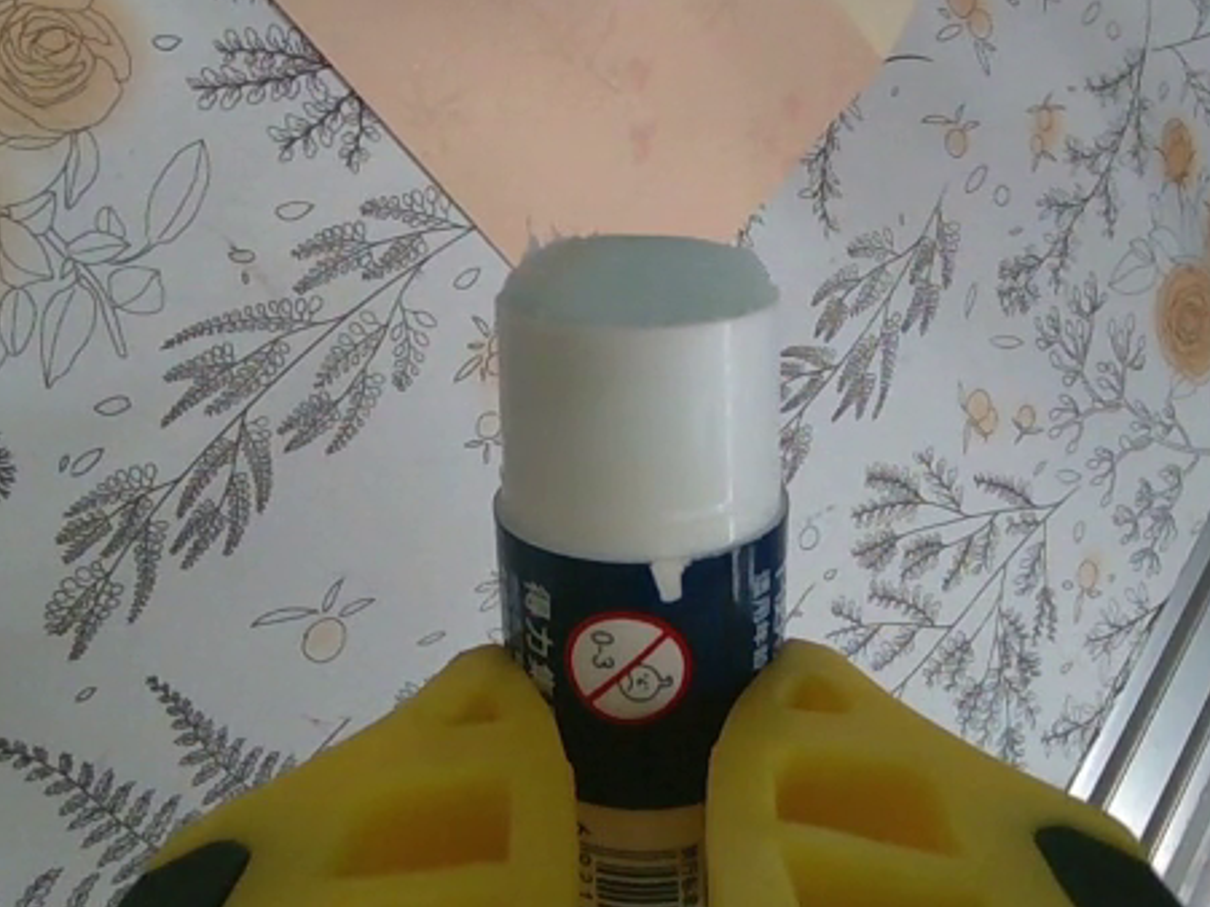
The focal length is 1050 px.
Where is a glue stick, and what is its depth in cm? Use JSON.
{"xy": [639, 508], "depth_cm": 7.8}
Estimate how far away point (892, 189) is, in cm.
27.7
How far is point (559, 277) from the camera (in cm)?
8.1
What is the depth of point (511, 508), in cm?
8.4
